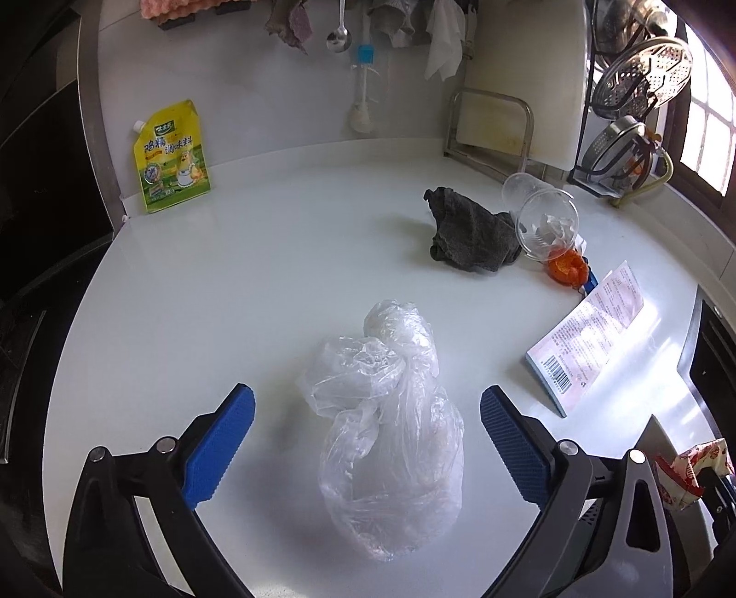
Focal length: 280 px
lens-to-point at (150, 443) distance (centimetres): 12.0
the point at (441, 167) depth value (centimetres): 47.7
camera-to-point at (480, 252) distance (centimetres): 23.4
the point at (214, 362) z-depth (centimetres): 16.8
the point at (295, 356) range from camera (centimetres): 17.5
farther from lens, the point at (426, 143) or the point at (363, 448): point at (426, 143)
